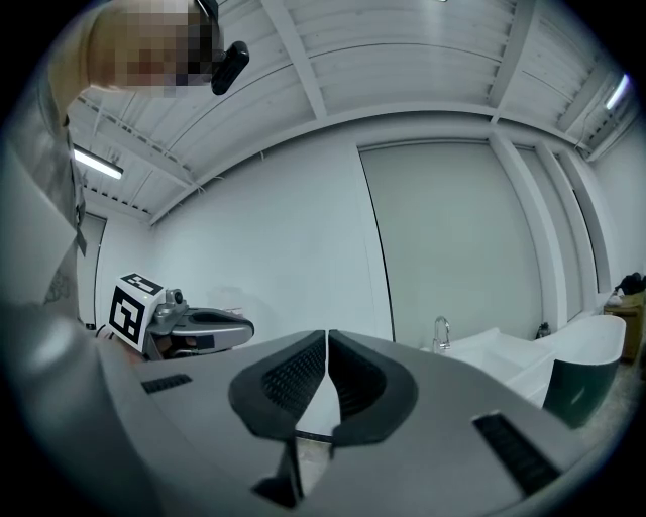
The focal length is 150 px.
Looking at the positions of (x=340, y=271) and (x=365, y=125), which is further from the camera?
(x=365, y=125)

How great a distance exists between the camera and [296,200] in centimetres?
113.0

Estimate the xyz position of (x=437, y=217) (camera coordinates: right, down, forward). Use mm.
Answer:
(852, -294, 983)

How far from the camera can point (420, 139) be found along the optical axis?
3.655 feet

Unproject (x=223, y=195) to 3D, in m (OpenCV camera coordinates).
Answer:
(-1.086, -0.655, 1.397)

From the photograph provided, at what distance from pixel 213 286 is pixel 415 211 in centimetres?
181.3

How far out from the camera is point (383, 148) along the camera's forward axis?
120.6 cm

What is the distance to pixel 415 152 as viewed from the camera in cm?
112.3

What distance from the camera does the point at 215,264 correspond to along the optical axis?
4.050 ft

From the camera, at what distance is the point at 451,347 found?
66.5 centimetres

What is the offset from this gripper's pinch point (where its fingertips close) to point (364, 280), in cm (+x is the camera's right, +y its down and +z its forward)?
(24.8, 9.1, 79.1)

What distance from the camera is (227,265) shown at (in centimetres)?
119.0

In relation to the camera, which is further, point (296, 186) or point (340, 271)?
point (296, 186)

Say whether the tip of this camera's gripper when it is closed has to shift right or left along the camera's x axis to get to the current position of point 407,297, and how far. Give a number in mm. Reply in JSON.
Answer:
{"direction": "right", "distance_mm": 563}

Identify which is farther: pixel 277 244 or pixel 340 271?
pixel 277 244

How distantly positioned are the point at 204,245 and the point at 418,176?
2.12 meters

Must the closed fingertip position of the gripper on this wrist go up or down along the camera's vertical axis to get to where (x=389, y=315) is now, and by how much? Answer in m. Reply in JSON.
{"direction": "down", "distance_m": 0.295}

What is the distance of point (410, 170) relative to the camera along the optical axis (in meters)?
1.10

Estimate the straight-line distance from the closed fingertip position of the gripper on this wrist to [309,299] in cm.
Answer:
88.5

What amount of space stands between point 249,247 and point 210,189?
44.62 inches

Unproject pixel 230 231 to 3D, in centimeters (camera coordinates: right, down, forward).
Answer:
(-85.9, -22.5, 125.3)

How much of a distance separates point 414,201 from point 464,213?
43.4 cm

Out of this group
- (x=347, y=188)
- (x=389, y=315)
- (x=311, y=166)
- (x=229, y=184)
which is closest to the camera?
(x=389, y=315)

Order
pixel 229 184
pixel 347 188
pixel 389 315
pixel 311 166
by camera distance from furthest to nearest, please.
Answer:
1. pixel 229 184
2. pixel 311 166
3. pixel 347 188
4. pixel 389 315

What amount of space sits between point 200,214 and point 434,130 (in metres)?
2.63

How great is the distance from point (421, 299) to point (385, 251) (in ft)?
1.36

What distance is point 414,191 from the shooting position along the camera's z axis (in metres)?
1.06
